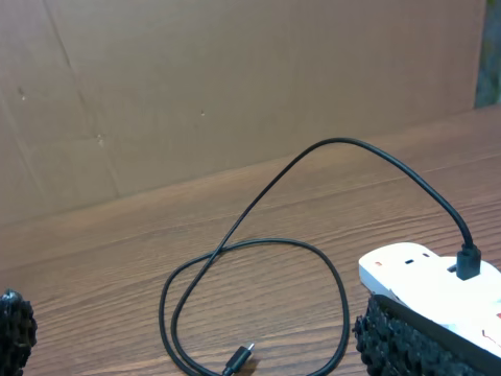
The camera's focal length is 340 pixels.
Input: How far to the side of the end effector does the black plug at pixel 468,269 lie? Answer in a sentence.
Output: The sideways correction needed to align the end effector with the black plug at pixel 468,269 is 18.2 cm right.
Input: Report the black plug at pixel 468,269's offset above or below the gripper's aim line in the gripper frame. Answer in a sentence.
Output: The gripper's vertical error to the black plug at pixel 468,269, expressed in its own frame, is 7.6 cm down.
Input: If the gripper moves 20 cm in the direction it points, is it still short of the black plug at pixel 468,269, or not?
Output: Nope.
